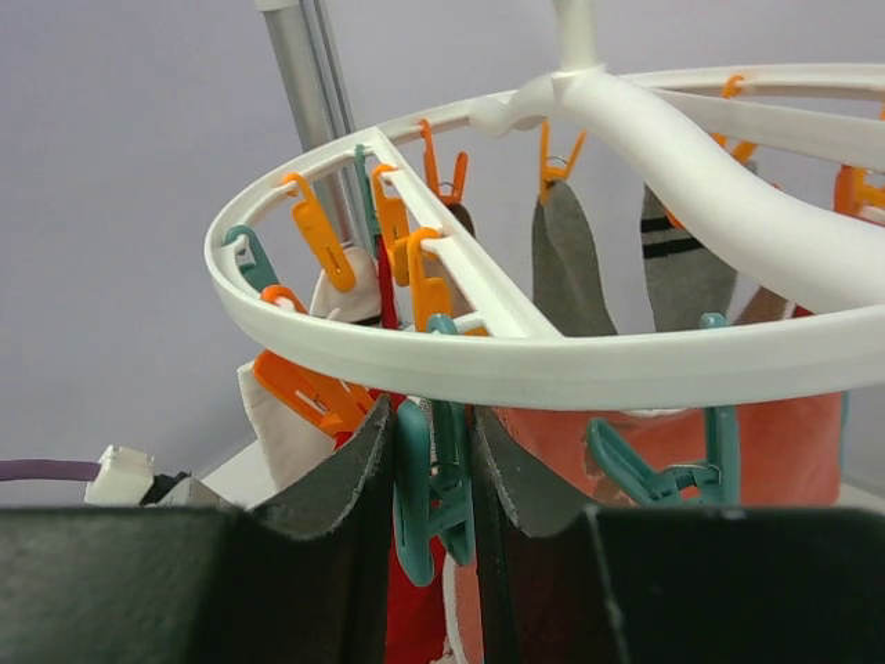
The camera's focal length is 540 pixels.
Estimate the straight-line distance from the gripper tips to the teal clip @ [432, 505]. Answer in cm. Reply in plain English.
The distance separating the teal clip @ [432, 505] from the fingertips is 2.6 centimeters.
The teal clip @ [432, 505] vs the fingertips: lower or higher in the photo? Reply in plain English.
In the photo, the teal clip @ [432, 505] appears lower than the fingertips.
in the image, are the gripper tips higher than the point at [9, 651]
Yes.
